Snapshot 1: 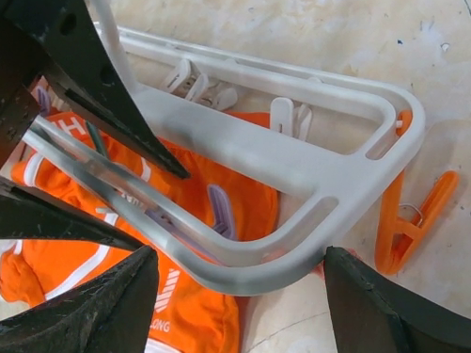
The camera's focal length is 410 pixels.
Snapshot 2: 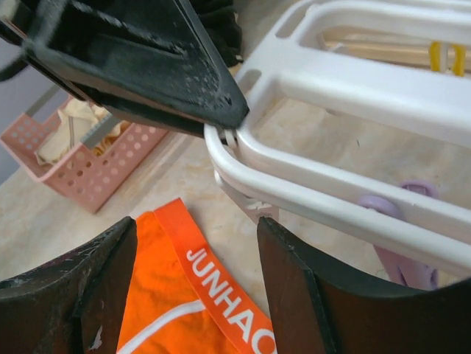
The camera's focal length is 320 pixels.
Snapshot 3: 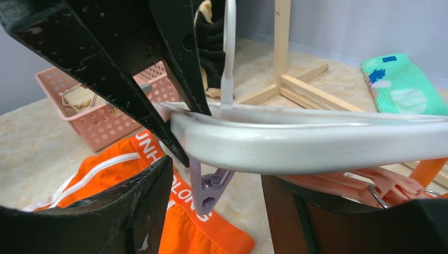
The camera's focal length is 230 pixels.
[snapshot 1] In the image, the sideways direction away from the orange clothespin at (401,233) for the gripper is left.
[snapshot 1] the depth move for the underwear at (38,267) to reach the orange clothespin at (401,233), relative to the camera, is closer
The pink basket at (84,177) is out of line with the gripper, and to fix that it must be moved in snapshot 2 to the right.
